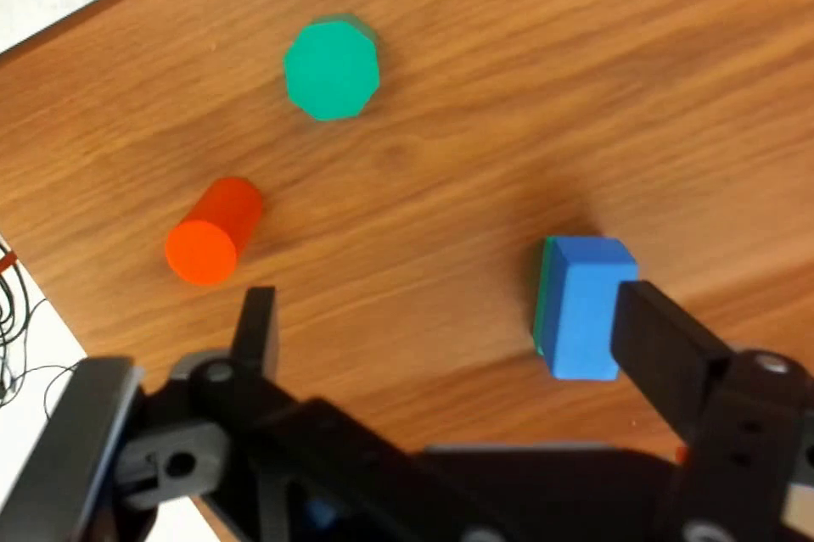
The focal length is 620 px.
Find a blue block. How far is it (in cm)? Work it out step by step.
Location: (590, 265)
Opposite edges: (576, 379), (594, 237)
Apparent size = √((594 − 576)² + (379 − 237)²) = 143 px
Actual size ≈ 6.5 cm
Distance from the camera = focal length × actual size ÷ apparent size = 620 × 6.5 ÷ 143 = 28.2 cm
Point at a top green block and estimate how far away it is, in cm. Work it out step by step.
Location: (329, 61)
Opposite edges: (326, 16), (336, 118)
Apparent size = √((336 − 326)² + (118 − 16)²) = 102 px
Actual size ≈ 4.0 cm
Distance from the camera = focal length × actual size ÷ apparent size = 620 × 4.0 ÷ 102 = 24.3 cm
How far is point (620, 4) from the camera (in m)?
0.263
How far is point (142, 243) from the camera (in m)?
0.334
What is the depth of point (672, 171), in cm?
28.9
